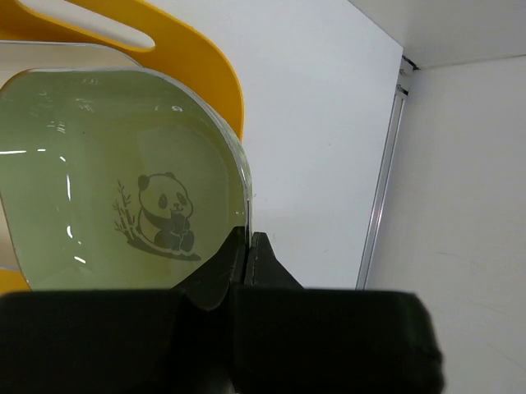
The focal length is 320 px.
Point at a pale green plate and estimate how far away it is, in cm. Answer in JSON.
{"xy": [125, 176], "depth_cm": 18.6}
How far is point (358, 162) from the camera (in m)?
0.55
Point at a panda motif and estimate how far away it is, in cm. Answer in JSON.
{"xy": [167, 208], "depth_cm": 17.9}
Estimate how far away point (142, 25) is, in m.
0.21
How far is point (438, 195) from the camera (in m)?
0.60
